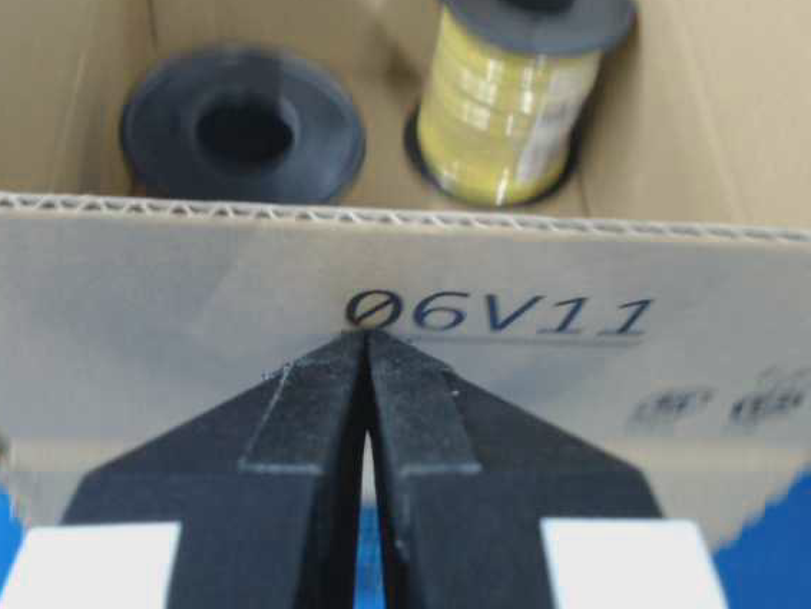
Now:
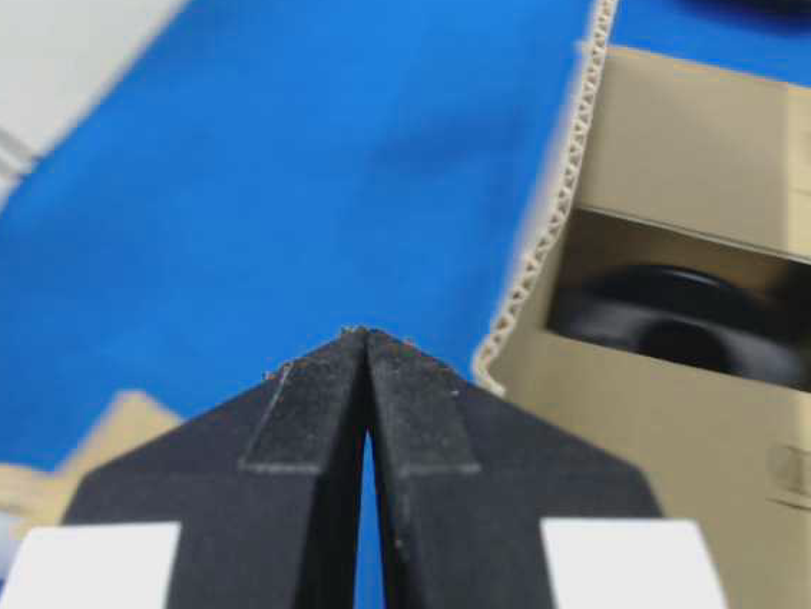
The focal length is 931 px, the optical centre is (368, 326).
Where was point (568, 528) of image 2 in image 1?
on the gripper
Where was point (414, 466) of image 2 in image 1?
on the gripper
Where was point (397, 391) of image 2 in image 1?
on the gripper
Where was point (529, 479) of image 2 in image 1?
on the gripper
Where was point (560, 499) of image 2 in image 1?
on the gripper
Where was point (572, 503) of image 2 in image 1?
on the gripper
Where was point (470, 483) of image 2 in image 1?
on the gripper
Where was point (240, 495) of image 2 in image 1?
on the gripper
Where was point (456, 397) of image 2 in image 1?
on the gripper
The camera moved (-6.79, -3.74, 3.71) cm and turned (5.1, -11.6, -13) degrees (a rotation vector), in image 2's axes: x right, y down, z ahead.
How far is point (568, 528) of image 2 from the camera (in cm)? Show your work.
In image 1: it moves with the camera, so can't triangulate
Estimated depth ~ 8.4 cm
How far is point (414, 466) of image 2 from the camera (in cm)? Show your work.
In image 1: it moves with the camera, so can't triangulate
Estimated depth ~ 9.7 cm
